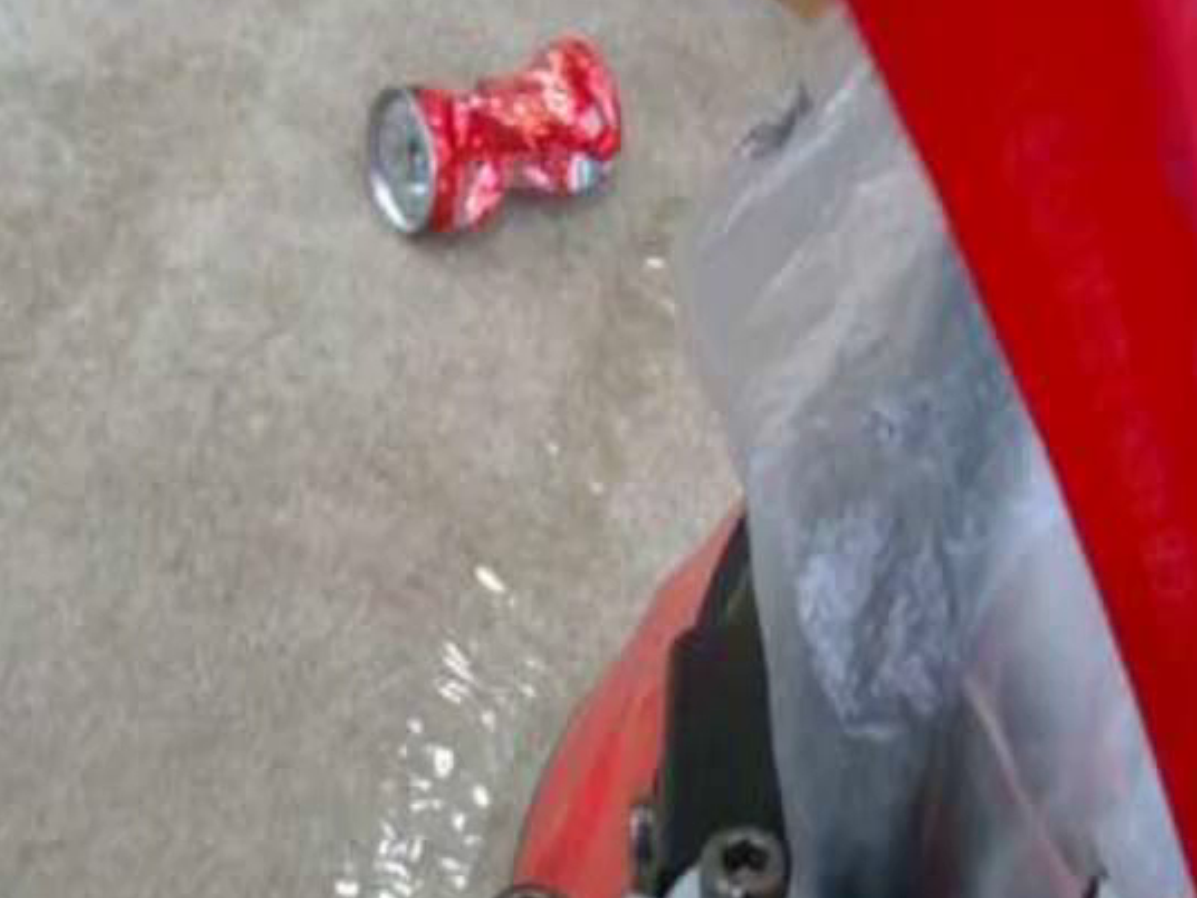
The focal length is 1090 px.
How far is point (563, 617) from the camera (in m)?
0.505
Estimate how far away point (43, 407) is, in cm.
44.7
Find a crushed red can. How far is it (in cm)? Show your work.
Position in the image: (494, 130)
Endpoints: (368, 178), (619, 105)
Size in pixels = sqrt((619 - 368)^2 + (178 - 105)^2) = 261 px
Real size: about 13.7 cm
Distance = focal length * real size / size in pixels = 1090 * 13.7 / 261 = 57.2 cm
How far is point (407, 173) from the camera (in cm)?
54.1
